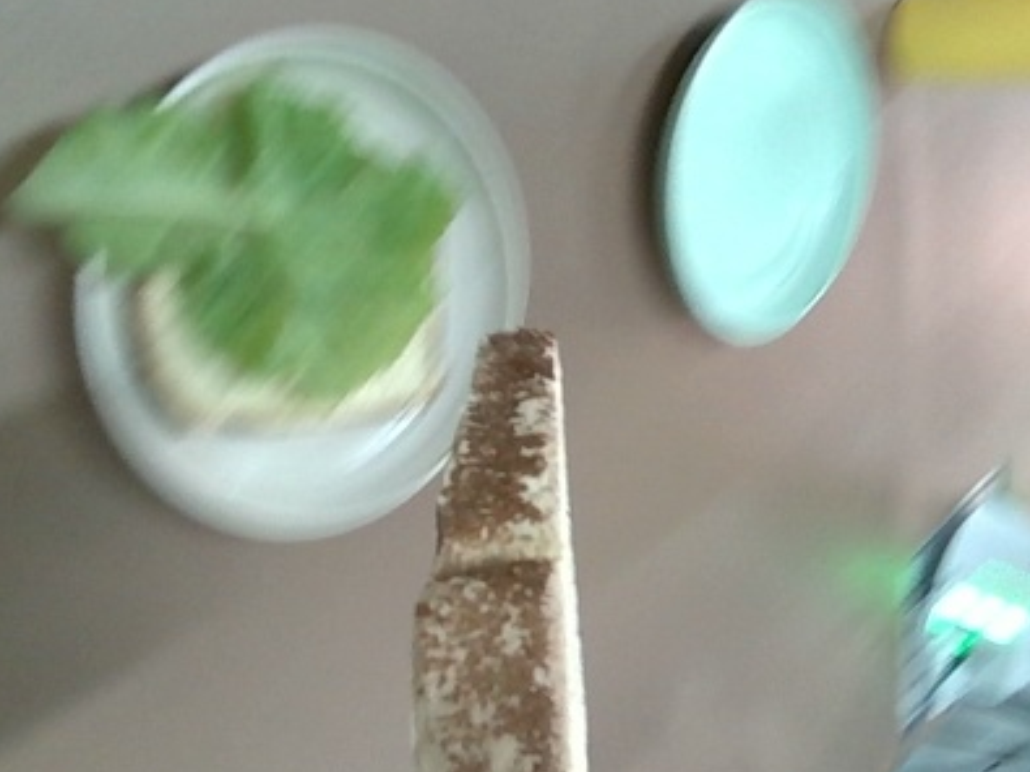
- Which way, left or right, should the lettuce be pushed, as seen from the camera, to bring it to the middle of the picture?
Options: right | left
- right
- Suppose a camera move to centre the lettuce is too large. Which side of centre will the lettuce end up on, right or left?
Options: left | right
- right
